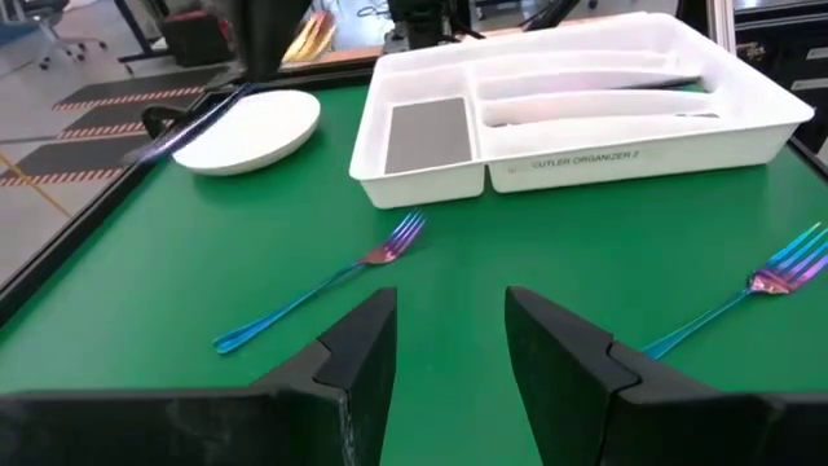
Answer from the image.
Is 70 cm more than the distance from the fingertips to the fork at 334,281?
Yes.
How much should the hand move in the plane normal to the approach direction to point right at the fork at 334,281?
8.3 cm to the left, 10.5 cm down.
